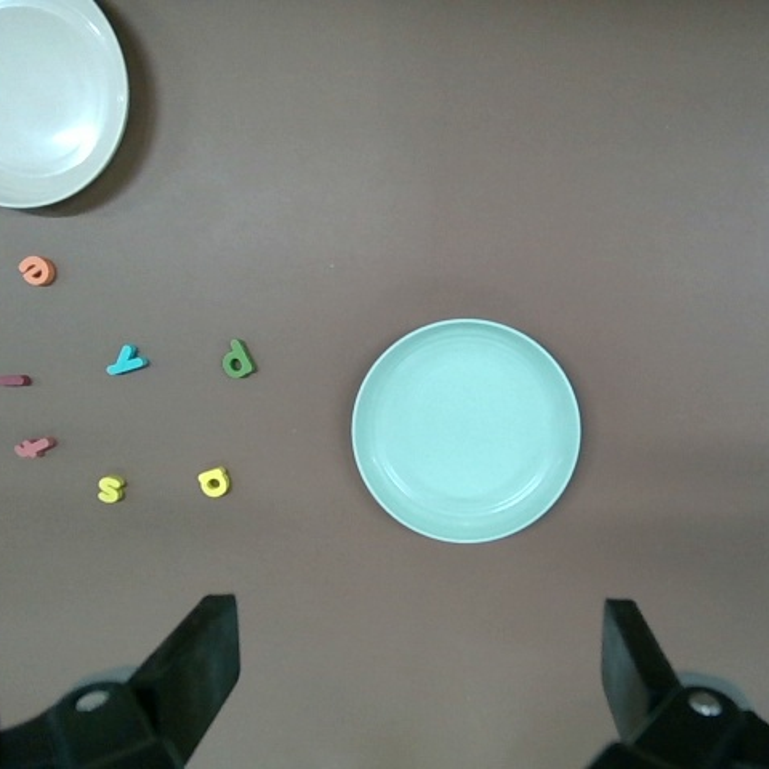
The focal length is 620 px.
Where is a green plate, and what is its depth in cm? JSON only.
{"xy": [465, 415], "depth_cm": 55.7}
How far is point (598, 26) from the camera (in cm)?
51.2
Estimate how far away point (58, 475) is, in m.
0.584
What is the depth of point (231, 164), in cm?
53.8
